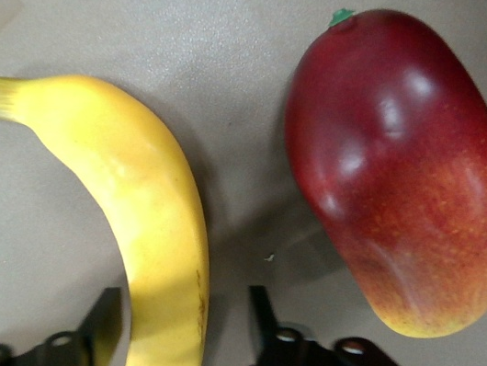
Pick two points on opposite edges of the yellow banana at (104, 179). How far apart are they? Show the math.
True span: about 12.8 cm
Edge pixels: (49, 77), (202, 359)
Span in the image = sqrt((202 - 49)^2 + (359 - 77)^2) = 321 px
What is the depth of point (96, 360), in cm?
12.5
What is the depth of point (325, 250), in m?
0.165
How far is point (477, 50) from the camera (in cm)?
14.5
